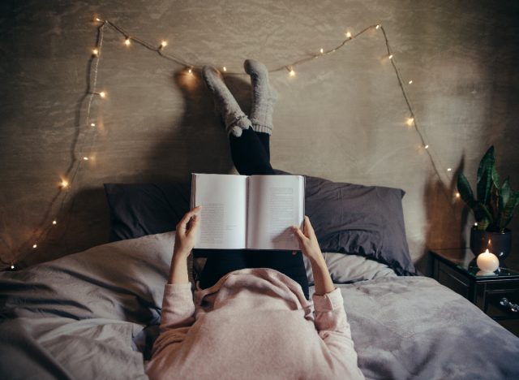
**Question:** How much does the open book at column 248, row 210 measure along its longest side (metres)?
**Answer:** 0.30 metres.

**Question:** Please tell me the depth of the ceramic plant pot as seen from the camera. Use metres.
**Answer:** 1.49 metres.

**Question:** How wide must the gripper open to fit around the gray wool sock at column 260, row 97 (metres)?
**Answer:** 0.09 metres.

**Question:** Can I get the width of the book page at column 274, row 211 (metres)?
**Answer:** 0.15 metres.

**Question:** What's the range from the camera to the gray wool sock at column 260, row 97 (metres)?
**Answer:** 1.47 metres.

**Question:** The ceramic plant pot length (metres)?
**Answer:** 0.16 metres.

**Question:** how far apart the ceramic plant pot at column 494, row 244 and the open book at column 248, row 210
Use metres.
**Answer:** 1.04 metres.

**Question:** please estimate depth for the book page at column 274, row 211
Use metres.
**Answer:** 1.01 metres.

